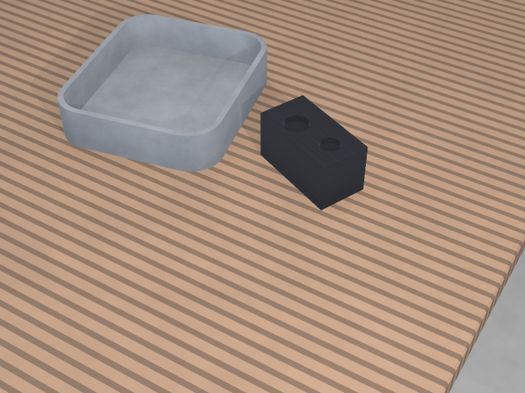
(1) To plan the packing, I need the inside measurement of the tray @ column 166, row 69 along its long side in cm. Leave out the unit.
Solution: 18.5
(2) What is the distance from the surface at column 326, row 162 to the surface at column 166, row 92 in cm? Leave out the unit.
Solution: 24.4
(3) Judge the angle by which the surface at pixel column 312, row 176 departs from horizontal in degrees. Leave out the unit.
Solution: 90
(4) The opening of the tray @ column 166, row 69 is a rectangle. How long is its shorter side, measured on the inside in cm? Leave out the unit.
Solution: 16.4
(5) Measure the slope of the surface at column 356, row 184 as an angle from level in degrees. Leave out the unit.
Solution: 90
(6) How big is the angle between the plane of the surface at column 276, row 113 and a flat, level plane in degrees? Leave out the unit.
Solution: 0
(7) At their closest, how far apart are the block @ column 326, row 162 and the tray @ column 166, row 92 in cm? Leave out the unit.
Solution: 3.5
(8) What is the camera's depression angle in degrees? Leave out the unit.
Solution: 43
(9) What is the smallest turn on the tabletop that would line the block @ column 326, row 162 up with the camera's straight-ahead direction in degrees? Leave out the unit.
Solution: 35
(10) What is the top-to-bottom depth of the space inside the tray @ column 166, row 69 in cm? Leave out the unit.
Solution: 3.9
